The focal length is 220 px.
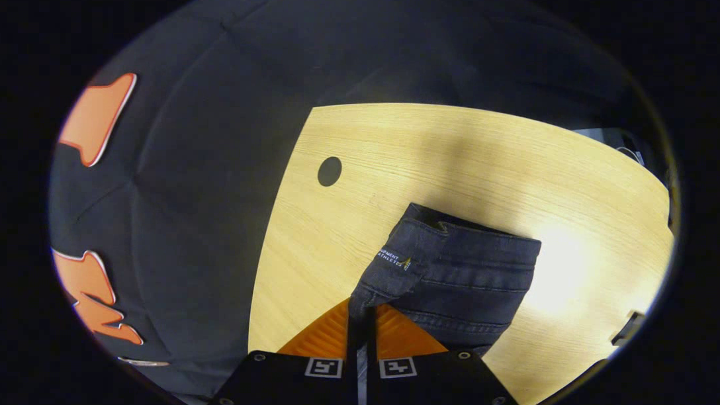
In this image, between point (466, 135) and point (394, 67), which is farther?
point (394, 67)

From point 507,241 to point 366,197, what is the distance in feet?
0.66

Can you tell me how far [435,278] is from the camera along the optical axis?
19.1 centimetres

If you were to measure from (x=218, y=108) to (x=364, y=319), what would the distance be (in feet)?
1.30

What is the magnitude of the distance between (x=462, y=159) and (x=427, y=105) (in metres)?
0.12

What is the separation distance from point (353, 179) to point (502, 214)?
0.22 metres

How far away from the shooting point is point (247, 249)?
435mm

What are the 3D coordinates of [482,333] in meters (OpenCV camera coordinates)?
(0.124, 0.147, 0.147)

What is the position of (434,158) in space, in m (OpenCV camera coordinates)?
(0.095, -0.065, 0.254)

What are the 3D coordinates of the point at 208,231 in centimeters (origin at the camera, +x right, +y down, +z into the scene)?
(-30.4, 6.2, 34.3)

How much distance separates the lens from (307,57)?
13.43 inches

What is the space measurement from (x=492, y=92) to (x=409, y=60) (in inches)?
13.50

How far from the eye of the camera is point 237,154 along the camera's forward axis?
1.129ft

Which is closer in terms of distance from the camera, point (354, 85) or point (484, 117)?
point (484, 117)

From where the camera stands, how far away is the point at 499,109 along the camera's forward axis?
547mm

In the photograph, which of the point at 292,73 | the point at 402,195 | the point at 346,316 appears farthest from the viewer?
the point at 292,73

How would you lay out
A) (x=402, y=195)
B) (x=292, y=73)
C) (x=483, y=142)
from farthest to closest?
(x=292, y=73) → (x=402, y=195) → (x=483, y=142)

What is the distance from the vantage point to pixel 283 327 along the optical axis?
377 mm

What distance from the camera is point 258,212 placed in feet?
1.42

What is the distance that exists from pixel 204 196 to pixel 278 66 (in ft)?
1.05

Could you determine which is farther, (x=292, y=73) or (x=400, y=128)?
(x=292, y=73)

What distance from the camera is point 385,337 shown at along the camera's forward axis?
85 mm

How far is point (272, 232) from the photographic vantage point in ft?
1.47
